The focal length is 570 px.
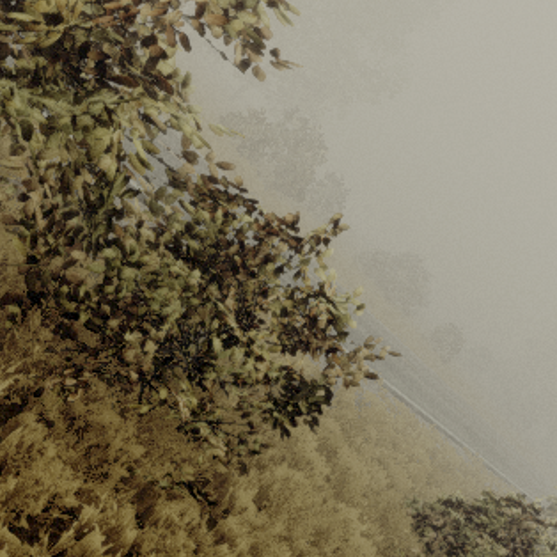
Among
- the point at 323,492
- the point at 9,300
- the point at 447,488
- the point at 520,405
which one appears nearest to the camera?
the point at 9,300

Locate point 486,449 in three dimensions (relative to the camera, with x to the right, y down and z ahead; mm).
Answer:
(8730, 7241, 22814)

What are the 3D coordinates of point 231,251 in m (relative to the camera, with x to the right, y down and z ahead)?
(-0.35, -0.16, 4.29)

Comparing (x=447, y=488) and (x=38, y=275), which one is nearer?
(x=38, y=275)

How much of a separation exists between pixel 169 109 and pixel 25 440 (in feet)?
7.72

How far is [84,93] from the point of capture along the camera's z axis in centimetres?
356

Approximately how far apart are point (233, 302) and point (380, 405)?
864cm

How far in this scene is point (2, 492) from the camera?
323cm

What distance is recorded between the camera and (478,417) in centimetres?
2954

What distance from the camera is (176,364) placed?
4688mm

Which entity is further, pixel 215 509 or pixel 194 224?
pixel 215 509

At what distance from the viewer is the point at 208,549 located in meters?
4.36

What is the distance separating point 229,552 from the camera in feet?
14.6

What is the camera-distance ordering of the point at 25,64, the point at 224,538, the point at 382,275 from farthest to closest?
the point at 382,275, the point at 224,538, the point at 25,64

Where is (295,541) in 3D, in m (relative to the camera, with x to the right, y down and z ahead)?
(0.17, 2.75, 5.51)

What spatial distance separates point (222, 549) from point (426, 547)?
477cm

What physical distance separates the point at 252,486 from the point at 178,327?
81.4 inches

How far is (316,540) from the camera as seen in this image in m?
6.14

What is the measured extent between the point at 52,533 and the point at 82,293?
1658 millimetres

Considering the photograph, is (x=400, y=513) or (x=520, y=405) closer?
(x=400, y=513)

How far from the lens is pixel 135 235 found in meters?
4.34
